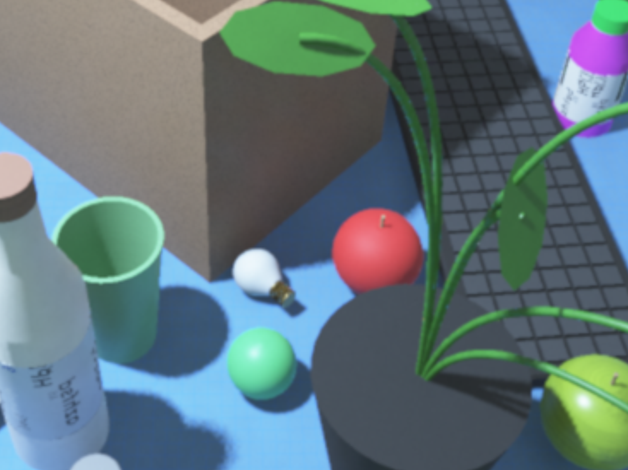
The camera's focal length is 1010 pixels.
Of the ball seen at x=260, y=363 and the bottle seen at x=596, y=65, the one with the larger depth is the bottle.
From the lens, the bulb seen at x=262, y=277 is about 0.692 m away.
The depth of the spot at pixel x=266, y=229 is 0.744 m.
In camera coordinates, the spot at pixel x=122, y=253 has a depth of 0.663 m.
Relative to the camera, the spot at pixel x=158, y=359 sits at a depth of 0.676 m.
